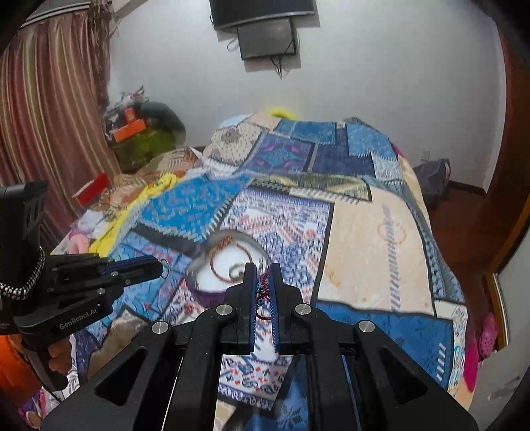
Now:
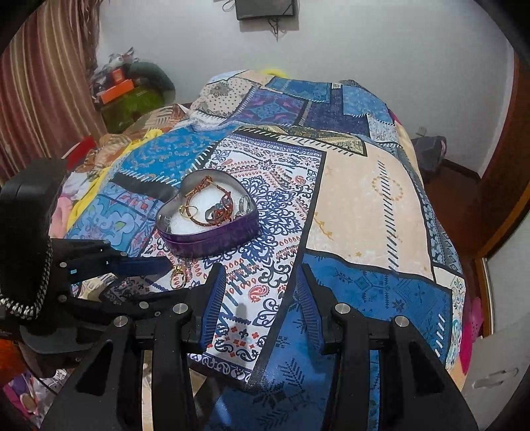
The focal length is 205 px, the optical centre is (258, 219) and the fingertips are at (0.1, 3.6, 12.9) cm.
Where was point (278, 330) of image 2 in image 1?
[295, 368]
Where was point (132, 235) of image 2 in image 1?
[159, 286]
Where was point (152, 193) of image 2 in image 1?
[175, 246]
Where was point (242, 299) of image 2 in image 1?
[264, 344]
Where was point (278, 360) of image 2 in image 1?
[295, 392]
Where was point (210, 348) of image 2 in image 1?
[238, 385]
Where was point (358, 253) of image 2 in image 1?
[364, 298]
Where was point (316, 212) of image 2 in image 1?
[326, 264]
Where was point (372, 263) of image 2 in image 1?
[377, 306]
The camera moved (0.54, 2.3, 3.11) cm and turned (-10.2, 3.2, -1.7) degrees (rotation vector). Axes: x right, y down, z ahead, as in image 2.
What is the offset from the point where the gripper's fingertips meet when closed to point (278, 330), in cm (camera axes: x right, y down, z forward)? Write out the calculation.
Match in image 1: (295, 368)
Lens distortion: too large to triangulate
Depth ~ 13.0 cm
Right of the camera ~ 1.4 cm
Down from the camera ~ 7.9 cm
Offset = (right, down, depth) - fingertips = (1.4, 7.9, 13.0) - (0.1, 3.6, 12.9) = (1.3, 4.3, 0.1) cm
Is that point where the fingertips would close? no
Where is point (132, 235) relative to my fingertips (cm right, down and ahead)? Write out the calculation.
Match in image 1: (159, 286)
Lens distortion: too large to triangulate
Depth ~ 22.7 cm
Right of the camera ~ -16.1 cm
Down from the camera ~ 2.1 cm
Offset = (right, down, depth) - fingertips = (-16.1, 2.1, 22.7) - (0.1, 3.6, 12.9) = (-16.2, -1.5, 9.8) cm
Is that point where the fingertips would close? no
